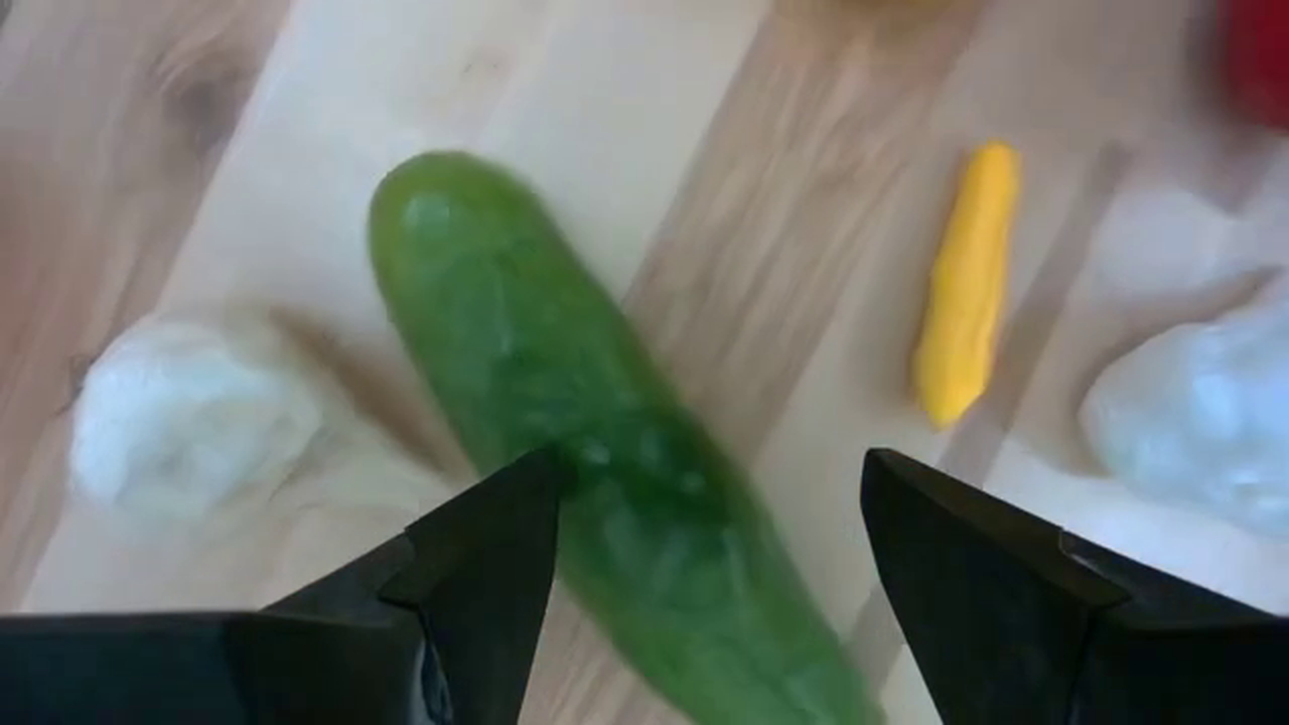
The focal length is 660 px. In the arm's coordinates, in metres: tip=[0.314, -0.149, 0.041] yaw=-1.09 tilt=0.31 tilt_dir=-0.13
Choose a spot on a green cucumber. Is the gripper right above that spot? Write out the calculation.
Green cucumber: at (526, 351)
Where the gripper would land: (691, 464)
Error right in the picture ≈ -0.030 m
Error up in the picture ≈ 0.021 m
Picture right, in the arm's axes = (cos(yaw), sin(yaw)) = (cos(-1.09), sin(-1.09)) = (0.462, -0.887)
Picture up, in the arm's axes = (-sin(yaw), cos(yaw)) = (0.887, 0.462)
Move = error right × picture right + error up × picture up = -0.030 × (0.462, -0.887) + 0.021 × (0.887, 0.462) = (0.005, 0.036) m
Goal = tip + move = (0.314, -0.149) + (0.005, 0.036) = (0.319, -0.113) m
Length of the move = √(0.005² + 0.036²) = 0.036 m
Lined up (within 0.02 m)? 0.036 ≥ 0.02, so no
